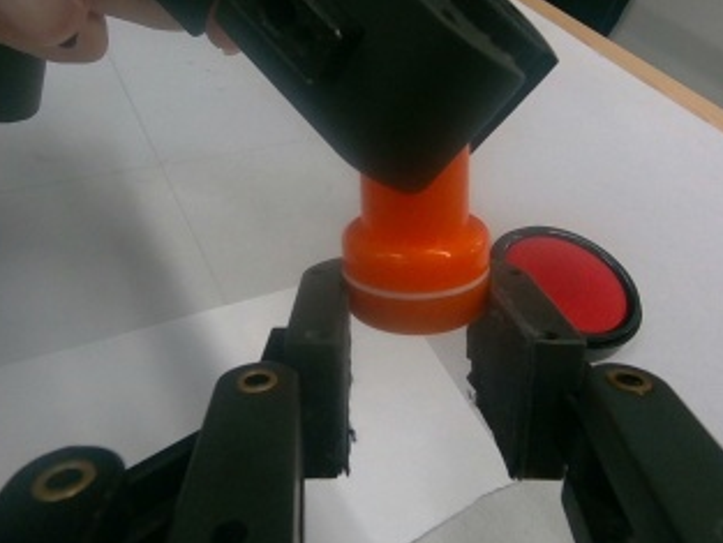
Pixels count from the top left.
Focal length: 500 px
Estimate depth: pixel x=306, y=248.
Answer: approx. 22.1 cm
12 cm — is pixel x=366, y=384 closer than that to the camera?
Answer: no
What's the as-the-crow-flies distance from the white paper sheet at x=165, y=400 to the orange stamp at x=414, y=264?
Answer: approx. 12.2 cm
